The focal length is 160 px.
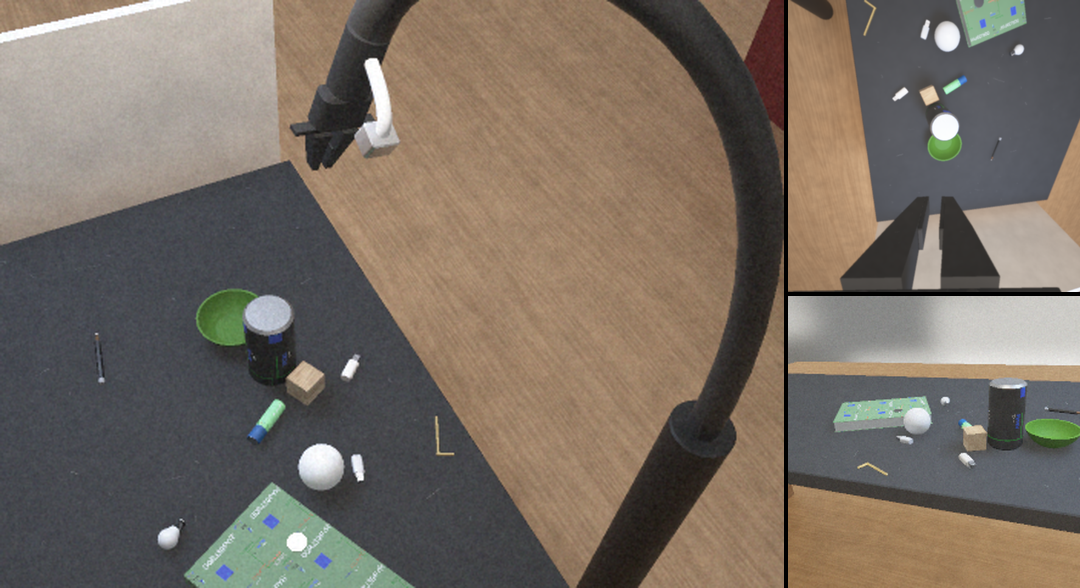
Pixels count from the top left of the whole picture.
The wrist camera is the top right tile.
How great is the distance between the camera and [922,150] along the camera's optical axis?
509 mm

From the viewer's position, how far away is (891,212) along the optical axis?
591 mm

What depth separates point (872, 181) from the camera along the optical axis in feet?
1.74

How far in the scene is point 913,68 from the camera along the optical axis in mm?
414

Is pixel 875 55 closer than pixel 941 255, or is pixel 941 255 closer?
pixel 875 55

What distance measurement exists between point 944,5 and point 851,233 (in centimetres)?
171.7

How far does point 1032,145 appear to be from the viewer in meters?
0.56

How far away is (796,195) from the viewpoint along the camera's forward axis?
4.200 ft

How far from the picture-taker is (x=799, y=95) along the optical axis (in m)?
1.02

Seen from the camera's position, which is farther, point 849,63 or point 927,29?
point 849,63

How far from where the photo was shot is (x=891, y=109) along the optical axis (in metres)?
0.45

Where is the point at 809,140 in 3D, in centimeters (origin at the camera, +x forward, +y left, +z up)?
(113.3, 77.1, 3.6)

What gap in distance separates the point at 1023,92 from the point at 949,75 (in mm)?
238

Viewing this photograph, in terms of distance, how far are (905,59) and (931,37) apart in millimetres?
79

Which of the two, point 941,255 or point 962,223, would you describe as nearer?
point 962,223

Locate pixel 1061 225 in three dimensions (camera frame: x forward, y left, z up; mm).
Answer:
(1999, -1706, -1064)

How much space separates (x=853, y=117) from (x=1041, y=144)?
1.06 metres
